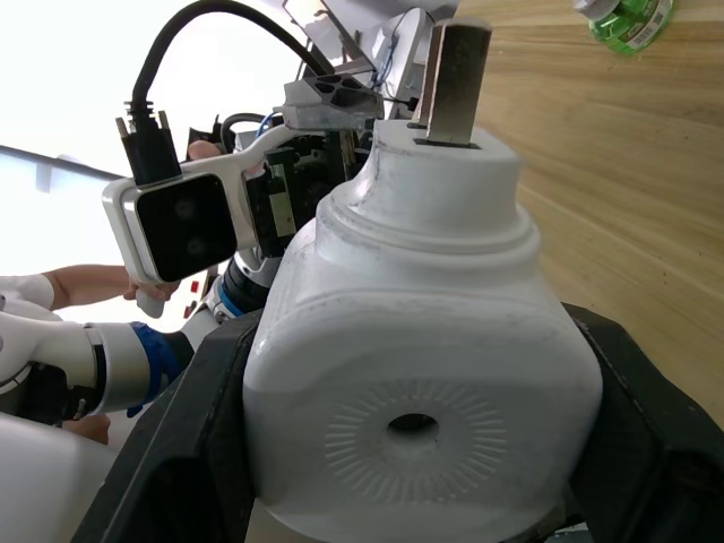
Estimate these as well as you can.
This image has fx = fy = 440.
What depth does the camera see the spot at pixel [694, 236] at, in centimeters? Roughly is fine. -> Its depth is about 25 cm.
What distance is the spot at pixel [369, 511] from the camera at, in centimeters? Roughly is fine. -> The depth is 8 cm.
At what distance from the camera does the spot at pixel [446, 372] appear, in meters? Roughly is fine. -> About 0.06 m.
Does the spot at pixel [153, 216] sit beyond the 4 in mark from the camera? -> yep
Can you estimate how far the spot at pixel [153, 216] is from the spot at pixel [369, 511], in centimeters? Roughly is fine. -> About 15 cm, straight-line.
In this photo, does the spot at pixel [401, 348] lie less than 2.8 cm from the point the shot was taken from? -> nope
